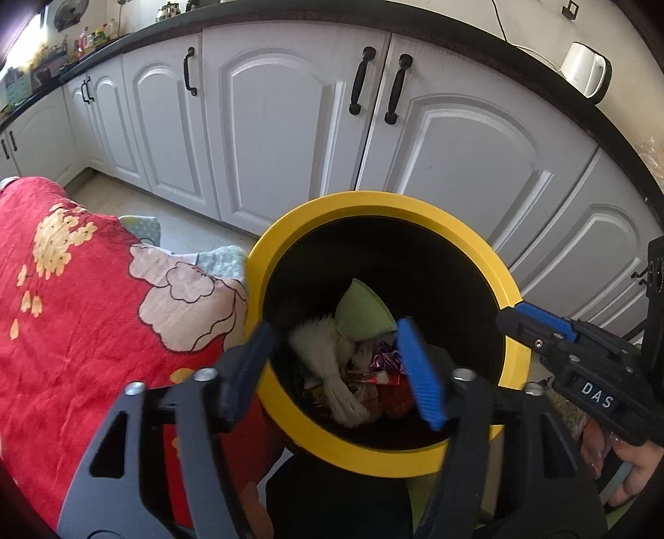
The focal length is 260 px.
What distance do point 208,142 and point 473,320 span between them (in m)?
0.675

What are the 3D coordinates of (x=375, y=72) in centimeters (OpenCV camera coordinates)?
(7.0, -30.7, 32.0)

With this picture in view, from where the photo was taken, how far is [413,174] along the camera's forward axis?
433 mm

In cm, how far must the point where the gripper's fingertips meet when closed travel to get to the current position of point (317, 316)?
22.8

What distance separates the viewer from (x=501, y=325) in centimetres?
14.1

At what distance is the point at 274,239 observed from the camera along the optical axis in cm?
22.2

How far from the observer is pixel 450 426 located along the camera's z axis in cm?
5.8

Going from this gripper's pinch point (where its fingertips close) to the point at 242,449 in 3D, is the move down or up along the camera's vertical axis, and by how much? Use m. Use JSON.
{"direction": "down", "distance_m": 0.064}

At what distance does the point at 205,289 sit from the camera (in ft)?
0.428

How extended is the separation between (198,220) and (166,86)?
52.2cm

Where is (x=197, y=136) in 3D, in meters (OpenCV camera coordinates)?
(-0.351, -0.335, 0.541)

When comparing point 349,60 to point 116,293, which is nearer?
point 116,293

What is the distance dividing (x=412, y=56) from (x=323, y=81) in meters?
0.159

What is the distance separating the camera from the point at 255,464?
11.0cm

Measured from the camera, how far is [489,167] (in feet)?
1.172

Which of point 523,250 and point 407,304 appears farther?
point 523,250

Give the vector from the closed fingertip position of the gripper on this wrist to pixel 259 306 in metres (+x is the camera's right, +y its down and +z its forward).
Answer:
(-0.054, -0.003, 0.055)

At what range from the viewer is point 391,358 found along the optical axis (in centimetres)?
36.2

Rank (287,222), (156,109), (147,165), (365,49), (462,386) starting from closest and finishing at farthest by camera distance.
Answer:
(462,386) → (287,222) → (365,49) → (156,109) → (147,165)

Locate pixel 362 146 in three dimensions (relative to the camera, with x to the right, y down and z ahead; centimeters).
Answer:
(5.6, -21.9, 43.6)

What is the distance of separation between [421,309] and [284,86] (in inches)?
17.82

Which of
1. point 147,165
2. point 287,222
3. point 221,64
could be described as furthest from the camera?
point 147,165

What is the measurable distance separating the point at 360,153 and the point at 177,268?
0.405 meters

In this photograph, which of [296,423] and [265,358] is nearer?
[265,358]

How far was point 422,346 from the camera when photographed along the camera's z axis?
0.307 feet

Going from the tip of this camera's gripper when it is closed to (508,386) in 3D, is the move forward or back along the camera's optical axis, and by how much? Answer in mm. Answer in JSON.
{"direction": "forward", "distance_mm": 32}

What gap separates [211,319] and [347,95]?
0.412 metres
